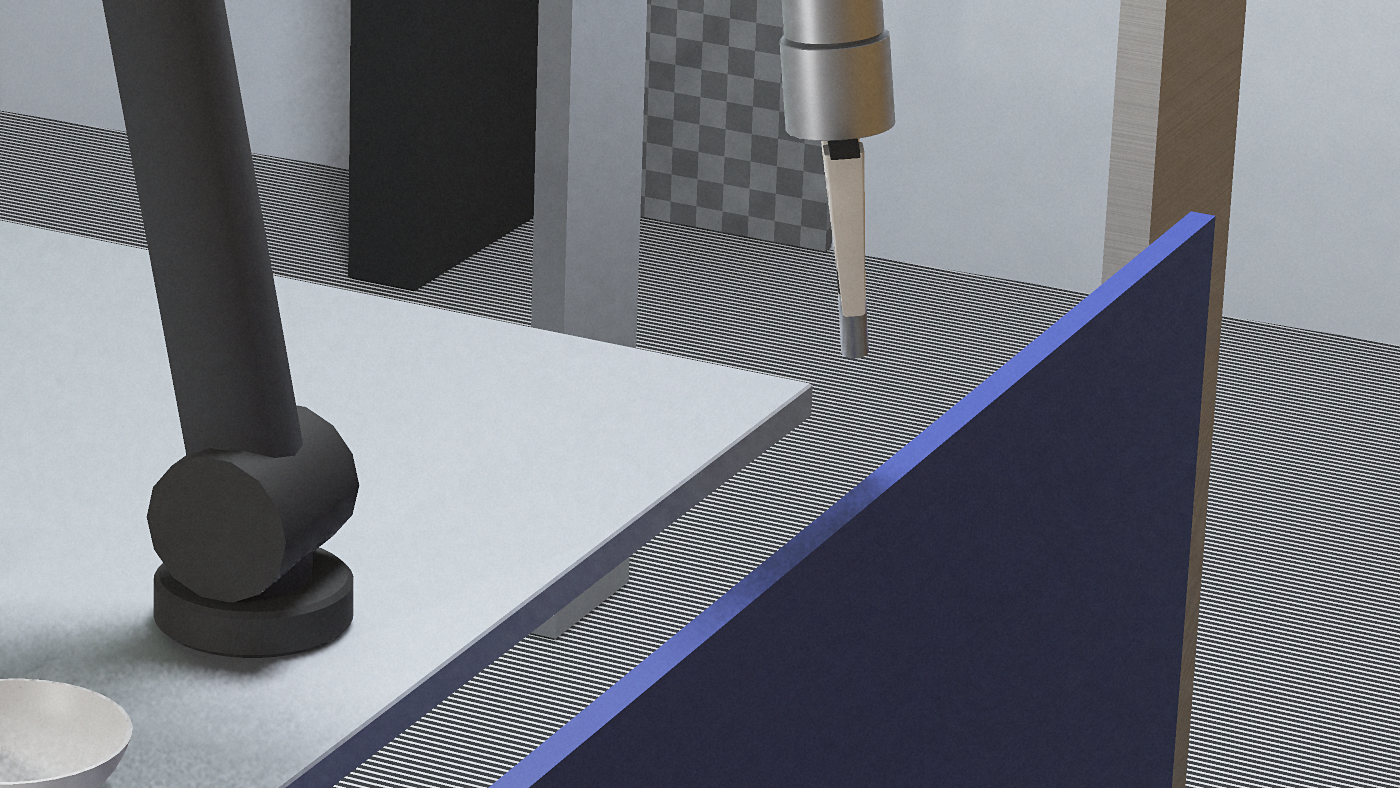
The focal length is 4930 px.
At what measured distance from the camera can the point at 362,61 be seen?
6.121m

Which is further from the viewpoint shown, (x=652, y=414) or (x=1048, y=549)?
(x=652, y=414)

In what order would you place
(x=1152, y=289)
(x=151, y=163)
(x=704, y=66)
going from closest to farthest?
(x=151, y=163) → (x=1152, y=289) → (x=704, y=66)

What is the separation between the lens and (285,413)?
341.2cm

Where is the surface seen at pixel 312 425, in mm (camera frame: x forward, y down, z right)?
(3465, 22, -272)

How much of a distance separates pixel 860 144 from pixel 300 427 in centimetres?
51.3

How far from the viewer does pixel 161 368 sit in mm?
3937

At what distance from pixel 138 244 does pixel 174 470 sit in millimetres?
2960

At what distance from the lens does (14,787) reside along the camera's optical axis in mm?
3116

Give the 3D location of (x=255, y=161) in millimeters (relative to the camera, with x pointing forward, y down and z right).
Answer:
(6652, -314, -599)

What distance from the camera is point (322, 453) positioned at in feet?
11.320

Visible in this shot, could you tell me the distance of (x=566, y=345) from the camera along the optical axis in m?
4.016

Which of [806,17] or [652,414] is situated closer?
[806,17]

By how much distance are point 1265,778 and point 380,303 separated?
1.290 m

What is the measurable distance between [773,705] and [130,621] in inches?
22.58

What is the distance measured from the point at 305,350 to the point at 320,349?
0.040ft

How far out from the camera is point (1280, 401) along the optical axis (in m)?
5.947

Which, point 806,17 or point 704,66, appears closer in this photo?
point 806,17

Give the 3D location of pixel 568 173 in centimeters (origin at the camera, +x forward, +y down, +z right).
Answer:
(502.6, -22.5, -13.4)

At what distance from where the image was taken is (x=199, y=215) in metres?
3.350

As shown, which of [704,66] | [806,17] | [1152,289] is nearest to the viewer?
[806,17]

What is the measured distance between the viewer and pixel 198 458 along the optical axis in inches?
133.43

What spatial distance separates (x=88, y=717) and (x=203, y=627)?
19.1 cm
